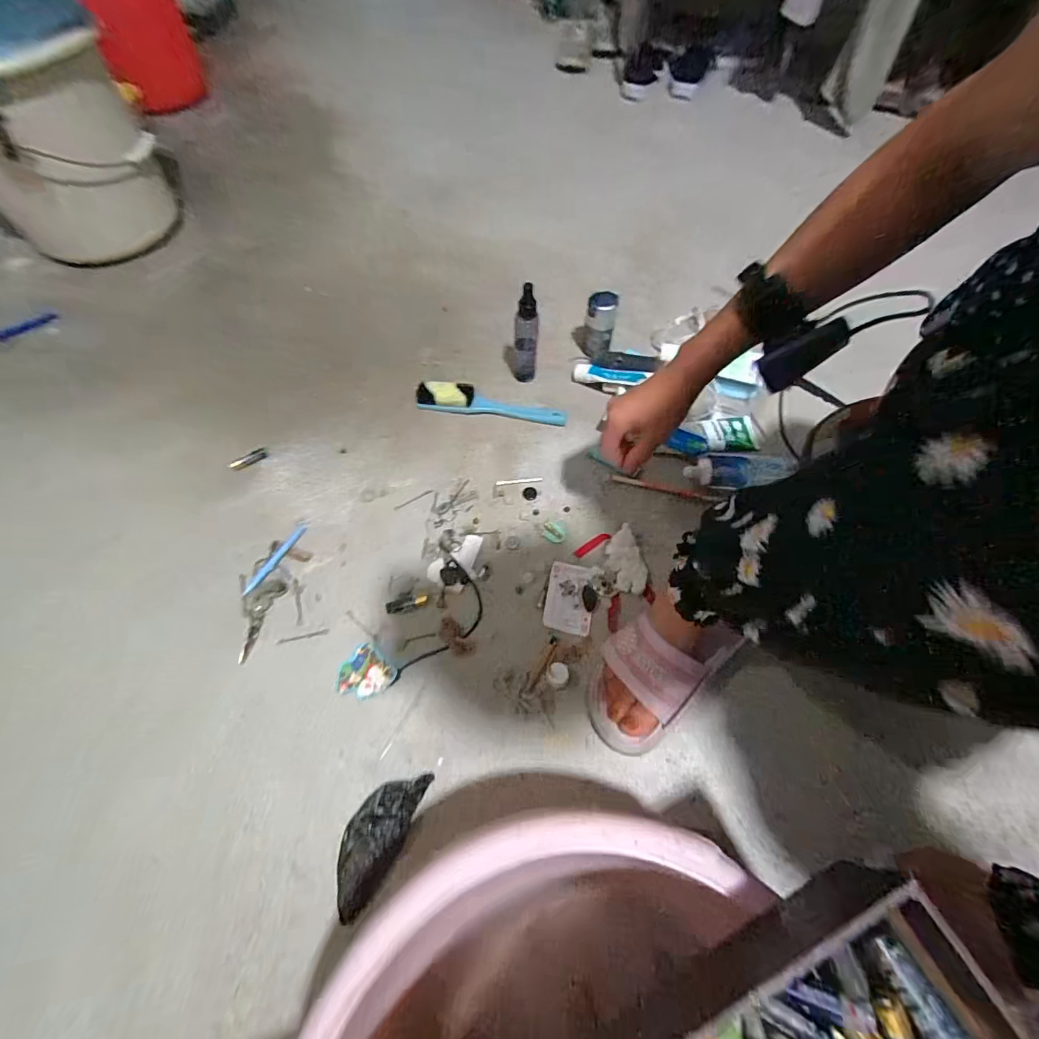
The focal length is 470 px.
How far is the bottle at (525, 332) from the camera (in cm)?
69.5
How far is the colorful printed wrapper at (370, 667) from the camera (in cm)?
50.8
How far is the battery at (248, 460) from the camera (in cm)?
66.0
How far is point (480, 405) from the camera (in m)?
0.693
